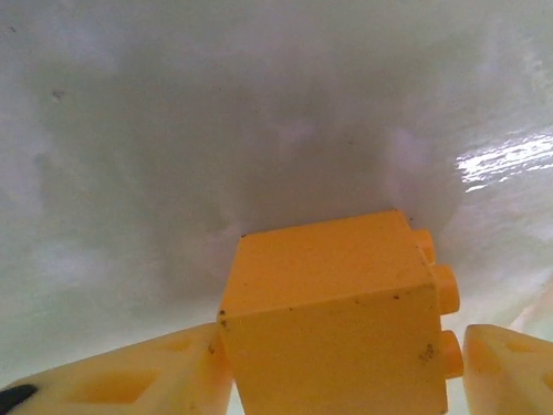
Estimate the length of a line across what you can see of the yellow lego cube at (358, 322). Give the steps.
Physical size ≈ 4.3 cm
Edge pixels: (226, 347), (458, 304)
Size in pixels = √((458 − 226)² + (347 − 304)²) = 236 px
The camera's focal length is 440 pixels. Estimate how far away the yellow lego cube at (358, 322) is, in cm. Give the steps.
Distance from the camera = focal length × physical size ÷ size in pixels = 440 × 4.3 ÷ 236 = 8.0 cm
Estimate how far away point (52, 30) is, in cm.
8.4
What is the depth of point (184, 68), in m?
0.089
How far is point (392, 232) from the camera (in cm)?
9.3
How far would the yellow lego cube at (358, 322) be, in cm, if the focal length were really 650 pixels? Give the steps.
Distance from the camera = focal length × physical size ÷ size in pixels = 650 × 4.3 ÷ 236 = 11.8 cm
